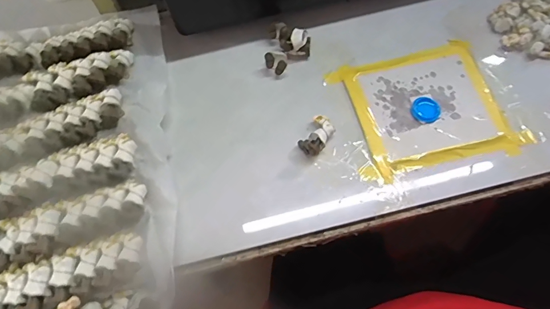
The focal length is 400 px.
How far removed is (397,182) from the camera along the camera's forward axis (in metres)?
0.40

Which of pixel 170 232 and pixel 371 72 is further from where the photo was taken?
pixel 371 72

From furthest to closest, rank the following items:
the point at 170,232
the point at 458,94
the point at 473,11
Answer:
the point at 473,11 > the point at 458,94 > the point at 170,232

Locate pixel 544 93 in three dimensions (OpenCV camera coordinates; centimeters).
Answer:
(29.9, -6.8, 44.5)

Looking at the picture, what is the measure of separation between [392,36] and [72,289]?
0.42 metres

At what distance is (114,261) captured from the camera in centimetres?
34.0

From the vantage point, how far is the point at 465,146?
1.372 ft

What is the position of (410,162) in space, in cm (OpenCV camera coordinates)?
(13.9, 0.8, 41.3)

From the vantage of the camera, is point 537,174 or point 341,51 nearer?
point 537,174

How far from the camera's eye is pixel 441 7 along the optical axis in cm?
49.4

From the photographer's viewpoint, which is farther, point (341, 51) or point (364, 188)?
point (341, 51)

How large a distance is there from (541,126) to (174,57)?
1.340 feet

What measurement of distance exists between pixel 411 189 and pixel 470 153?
7.8cm

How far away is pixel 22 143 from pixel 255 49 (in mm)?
259

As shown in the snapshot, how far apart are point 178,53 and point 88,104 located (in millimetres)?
117

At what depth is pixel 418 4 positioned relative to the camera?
0.50m

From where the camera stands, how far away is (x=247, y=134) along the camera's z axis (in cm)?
43.1

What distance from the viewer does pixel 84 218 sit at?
35.0cm

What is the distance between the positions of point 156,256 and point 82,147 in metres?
0.13

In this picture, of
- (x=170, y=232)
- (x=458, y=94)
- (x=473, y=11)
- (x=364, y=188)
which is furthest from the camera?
(x=473, y=11)

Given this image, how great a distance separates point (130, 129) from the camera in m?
0.40

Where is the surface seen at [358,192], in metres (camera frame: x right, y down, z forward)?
(0.083, 0.038, 0.402)

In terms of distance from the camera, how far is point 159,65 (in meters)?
0.45
